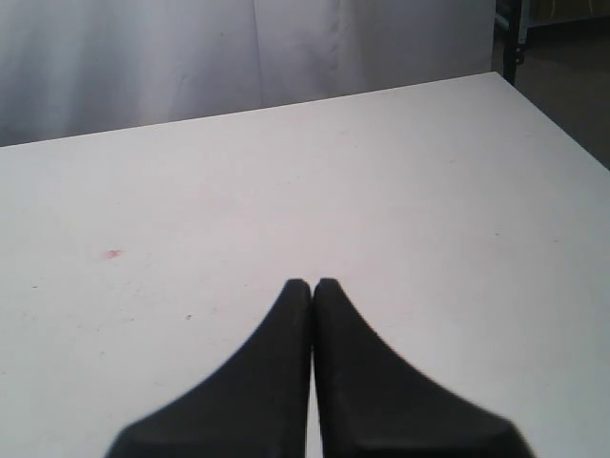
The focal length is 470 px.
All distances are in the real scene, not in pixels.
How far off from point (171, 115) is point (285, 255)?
52.2cm

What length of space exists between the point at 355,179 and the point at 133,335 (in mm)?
265

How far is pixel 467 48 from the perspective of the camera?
31.13 inches

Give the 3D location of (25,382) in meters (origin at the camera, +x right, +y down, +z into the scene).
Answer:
(-0.199, 0.123, 0.338)

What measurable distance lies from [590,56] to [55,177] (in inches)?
97.87

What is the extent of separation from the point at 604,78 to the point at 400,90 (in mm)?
1859

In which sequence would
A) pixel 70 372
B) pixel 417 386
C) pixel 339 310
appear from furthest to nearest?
pixel 70 372 > pixel 339 310 > pixel 417 386

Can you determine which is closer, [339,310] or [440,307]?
[339,310]

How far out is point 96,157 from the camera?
0.627 meters

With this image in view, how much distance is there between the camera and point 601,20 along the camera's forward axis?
8.198 feet

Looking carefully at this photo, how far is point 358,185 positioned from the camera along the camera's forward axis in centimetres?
49.1

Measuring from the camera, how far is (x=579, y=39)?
97.68 inches

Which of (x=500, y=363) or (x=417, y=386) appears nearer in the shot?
(x=417, y=386)

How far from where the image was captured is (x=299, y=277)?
1.282 feet

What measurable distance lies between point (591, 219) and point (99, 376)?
0.409 m

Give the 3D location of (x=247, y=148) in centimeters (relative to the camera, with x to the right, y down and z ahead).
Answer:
(-7.2, -7.7, 59.5)

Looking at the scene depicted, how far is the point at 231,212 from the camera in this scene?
1.581 feet

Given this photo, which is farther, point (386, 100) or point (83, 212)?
point (386, 100)

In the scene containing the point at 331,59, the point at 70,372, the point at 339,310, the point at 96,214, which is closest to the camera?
the point at 339,310

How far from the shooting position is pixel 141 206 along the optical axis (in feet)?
1.680

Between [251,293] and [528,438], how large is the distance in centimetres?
21.4

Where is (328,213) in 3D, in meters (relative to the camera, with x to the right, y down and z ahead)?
(0.024, 0.004, 0.459)

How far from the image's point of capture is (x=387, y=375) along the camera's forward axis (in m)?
0.073
